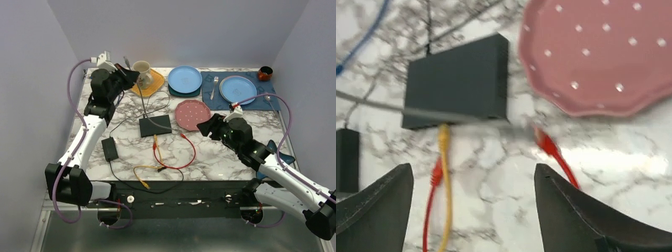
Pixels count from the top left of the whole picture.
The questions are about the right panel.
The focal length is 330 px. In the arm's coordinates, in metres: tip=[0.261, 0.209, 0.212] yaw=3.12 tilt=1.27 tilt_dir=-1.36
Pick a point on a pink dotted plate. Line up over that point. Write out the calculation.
Pink dotted plate: at (627, 27)
Where the gripper would land: (607, 206)
Gap right in the picture ≈ 0.045 m
Gap up in the picture ≈ 0.162 m
Picture right, in the arm's axes = (cos(yaw), sin(yaw)) = (cos(3.12), sin(3.12)) = (-1.000, 0.022)
Picture up, in the arm's axes = (-sin(yaw), cos(yaw)) = (-0.022, -1.000)
Move = gap right × picture right + gap up × picture up = 0.045 × (-1.000, 0.022) + 0.162 × (-0.022, -1.000) = (-0.049, -0.161) m
Target = tip + move = (0.261, 0.209) + (-0.049, -0.161) = (0.212, 0.048) m
Distance to move = √((-0.049)² + (-0.161)²) = 0.168 m
Lined up already (within 0.02 m)? 0.168 ≥ 0.02, so no
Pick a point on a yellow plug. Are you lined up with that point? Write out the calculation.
Yellow plug: at (442, 136)
Where the gripper would land: (607, 206)
Gap right in the picture ≈ -0.187 m
Gap up in the picture ≈ 0.096 m
Picture right, in the arm's axes = (cos(yaw), sin(yaw)) = (cos(3.12), sin(3.12)) = (-1.000, 0.022)
Picture up, in the arm's axes = (-sin(yaw), cos(yaw)) = (-0.022, -1.000)
Move = gap right × picture right + gap up × picture up = -0.187 × (-1.000, 0.022) + 0.096 × (-0.022, -1.000) = (0.185, -0.100) m
Target = tip + move = (0.261, 0.209) + (0.185, -0.100) = (0.446, 0.109) m
Distance to move = √(0.185² + (-0.100)²) = 0.210 m
Lined up (within 0.02 m)? 0.210 ≥ 0.02, so no
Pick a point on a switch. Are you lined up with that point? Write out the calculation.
Switch: at (458, 82)
Where the gripper would land: (607, 206)
Gap right in the picture ≈ -0.151 m
Gap up in the picture ≈ 0.157 m
Picture right, in the arm's axes = (cos(yaw), sin(yaw)) = (cos(3.12), sin(3.12)) = (-1.000, 0.022)
Picture up, in the arm's axes = (-sin(yaw), cos(yaw)) = (-0.022, -1.000)
Move = gap right × picture right + gap up × picture up = -0.151 × (-1.000, 0.022) + 0.157 × (-0.022, -1.000) = (0.148, -0.160) m
Target = tip + move = (0.261, 0.209) + (0.148, -0.160) = (0.409, 0.049) m
Distance to move = √(0.148² + (-0.160)²) = 0.218 m
Lined up (within 0.02 m)? 0.218 ≥ 0.02, so no
